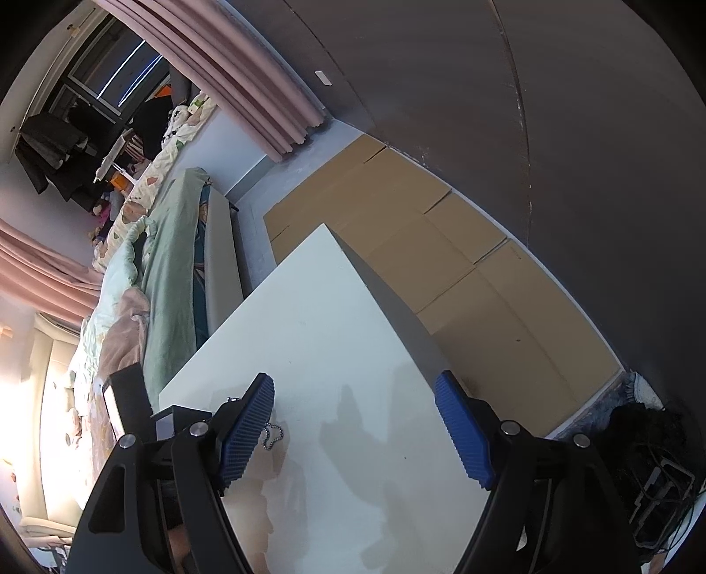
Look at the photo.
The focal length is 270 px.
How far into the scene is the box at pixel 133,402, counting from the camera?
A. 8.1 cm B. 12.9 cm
B

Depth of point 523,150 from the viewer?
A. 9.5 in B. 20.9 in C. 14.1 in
C

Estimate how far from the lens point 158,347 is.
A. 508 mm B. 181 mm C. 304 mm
A

